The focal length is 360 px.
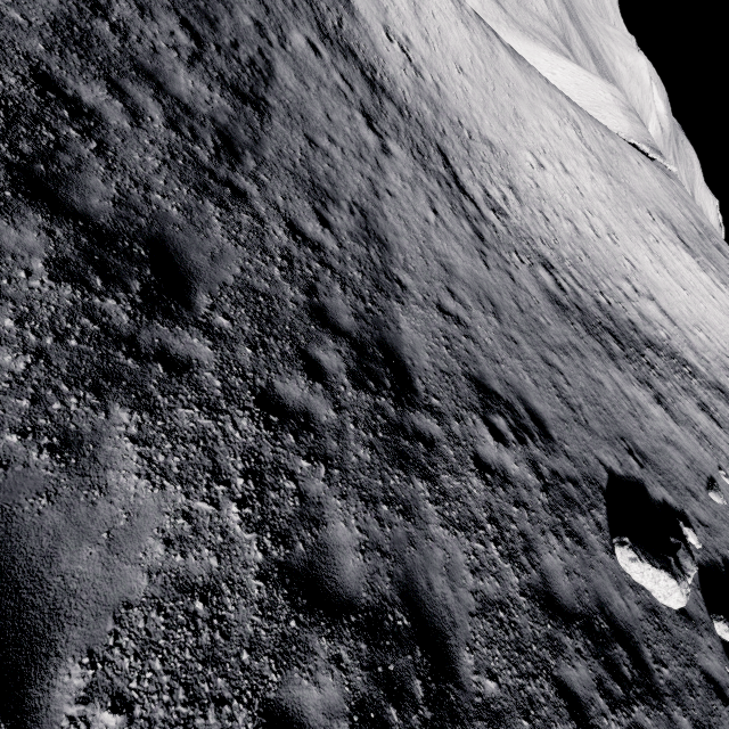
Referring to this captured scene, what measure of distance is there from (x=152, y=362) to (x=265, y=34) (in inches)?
487

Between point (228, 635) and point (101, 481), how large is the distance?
1876 mm

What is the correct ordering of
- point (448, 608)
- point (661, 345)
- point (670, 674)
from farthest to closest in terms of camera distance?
point (661, 345) > point (670, 674) > point (448, 608)

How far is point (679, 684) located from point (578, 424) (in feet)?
17.5

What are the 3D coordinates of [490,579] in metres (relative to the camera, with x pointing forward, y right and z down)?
(5.43, 1.87, 3.20)

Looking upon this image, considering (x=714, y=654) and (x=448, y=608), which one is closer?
(x=448, y=608)

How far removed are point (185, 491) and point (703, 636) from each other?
10.2m

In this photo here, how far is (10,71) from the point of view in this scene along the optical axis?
518cm

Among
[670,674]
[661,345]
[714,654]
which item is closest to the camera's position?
[670,674]

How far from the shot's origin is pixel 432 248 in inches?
436

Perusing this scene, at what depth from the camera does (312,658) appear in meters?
3.66

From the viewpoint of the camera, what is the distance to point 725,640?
7535 mm

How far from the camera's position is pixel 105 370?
4000 mm

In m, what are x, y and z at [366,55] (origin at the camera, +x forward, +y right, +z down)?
(15.95, 0.07, -13.53)

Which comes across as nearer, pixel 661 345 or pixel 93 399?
pixel 93 399

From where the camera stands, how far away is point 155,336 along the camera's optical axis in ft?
15.0

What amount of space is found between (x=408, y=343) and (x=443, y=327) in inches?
63.4

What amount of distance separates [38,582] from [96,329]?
8.28ft

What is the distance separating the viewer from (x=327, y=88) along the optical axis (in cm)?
1238

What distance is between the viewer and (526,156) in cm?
2245

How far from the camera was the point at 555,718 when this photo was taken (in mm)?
4715

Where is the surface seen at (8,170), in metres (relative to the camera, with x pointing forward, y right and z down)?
(4.49, -4.39, -2.39)
